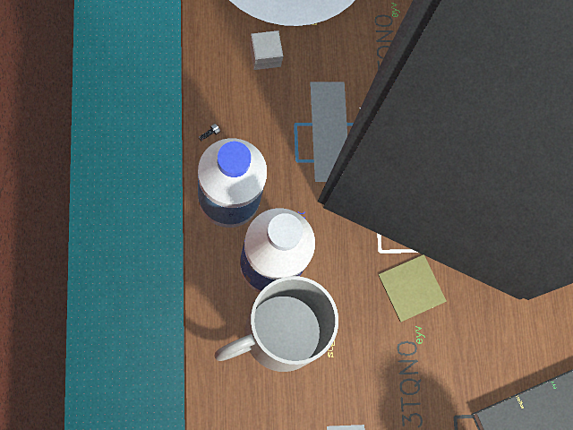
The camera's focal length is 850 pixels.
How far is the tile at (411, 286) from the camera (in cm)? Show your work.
Physical size: about 5.3 cm
Endpoints: (401, 264), (423, 311)
Size in pixels = sqrt((423 - 401)^2 + (311 - 264)^2) = 52 px
Depth = focal length * physical size / size in pixels = 850 * 5.3 / 52 = 86.6 cm
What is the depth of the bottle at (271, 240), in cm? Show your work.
Physical size: about 6.1 cm
Endpoints: (261, 213), (286, 276)
Size in pixels = sqrt((286 - 261)^2 + (276 - 213)^2) = 68 px
Depth = focal length * physical size / size in pixels = 850 * 6.1 / 68 = 76.2 cm
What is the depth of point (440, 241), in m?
0.829
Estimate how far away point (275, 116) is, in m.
0.913
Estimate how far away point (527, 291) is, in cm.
85.4
